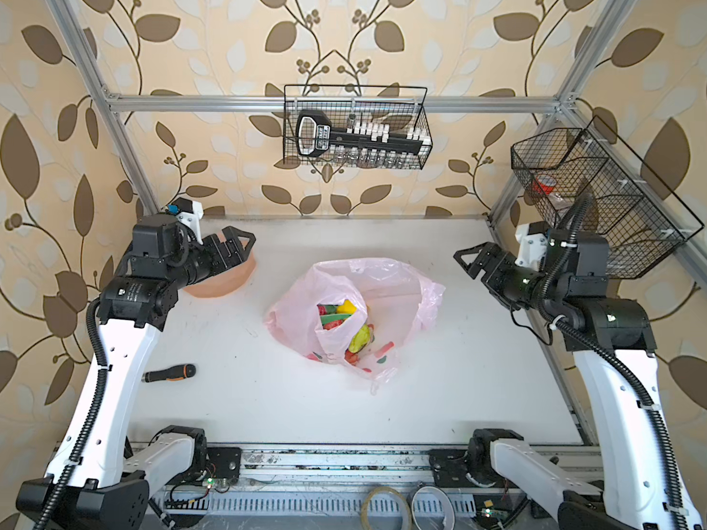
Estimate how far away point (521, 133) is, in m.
1.011
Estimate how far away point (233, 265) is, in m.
0.608
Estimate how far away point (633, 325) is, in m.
0.414
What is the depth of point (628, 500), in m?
0.374
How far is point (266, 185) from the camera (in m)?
1.164
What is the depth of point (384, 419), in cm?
82.0
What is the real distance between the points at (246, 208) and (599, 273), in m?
0.992
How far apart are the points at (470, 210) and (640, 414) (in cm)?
94.8
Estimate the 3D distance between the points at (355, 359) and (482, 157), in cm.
72.1
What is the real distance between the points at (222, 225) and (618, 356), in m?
1.066
